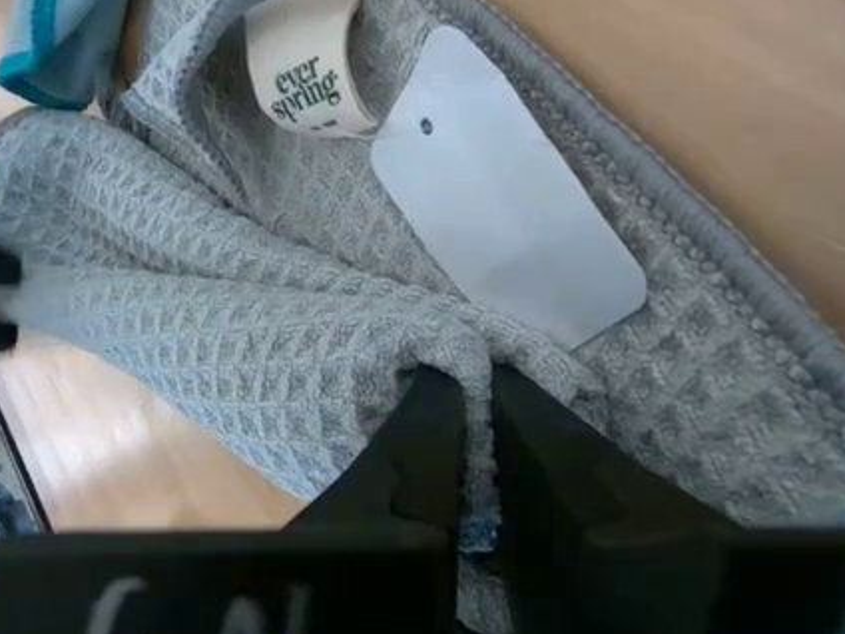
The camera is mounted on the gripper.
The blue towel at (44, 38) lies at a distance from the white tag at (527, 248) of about 16.7 cm.
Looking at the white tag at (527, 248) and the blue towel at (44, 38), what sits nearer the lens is the white tag.
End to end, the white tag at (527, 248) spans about 5.4 cm.
